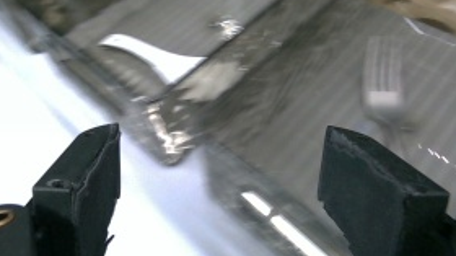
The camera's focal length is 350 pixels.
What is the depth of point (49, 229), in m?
0.068
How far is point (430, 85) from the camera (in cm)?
25.9
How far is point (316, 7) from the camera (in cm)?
23.3
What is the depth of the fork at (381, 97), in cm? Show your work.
Physical size ~ 2.8 cm
Edge pixels: (363, 97), (403, 97)
Size in the image = 403 - 363 = 40 px
Distance = focal length * physical size / size in the image = 350 * 2.8 / 40 = 24.5 cm
